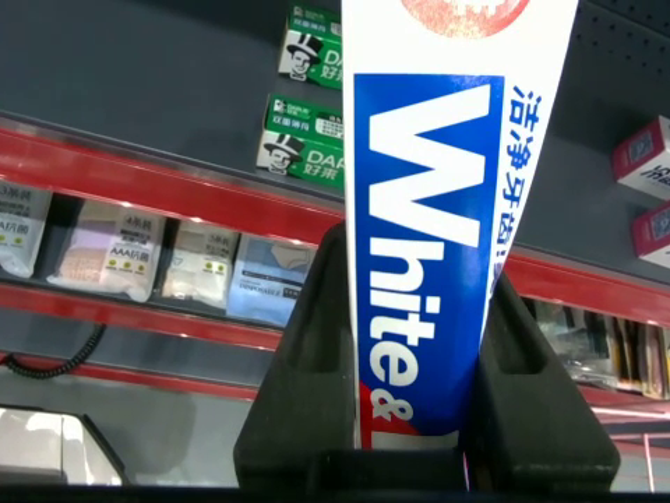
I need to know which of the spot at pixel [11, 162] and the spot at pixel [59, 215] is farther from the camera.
The spot at pixel [59, 215]

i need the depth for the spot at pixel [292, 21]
About 34.9 cm

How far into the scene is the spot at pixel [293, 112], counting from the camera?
About 30.9 cm

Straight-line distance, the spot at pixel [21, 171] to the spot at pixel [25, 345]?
About 82.4 cm

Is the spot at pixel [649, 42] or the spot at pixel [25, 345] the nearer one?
The spot at pixel [649, 42]

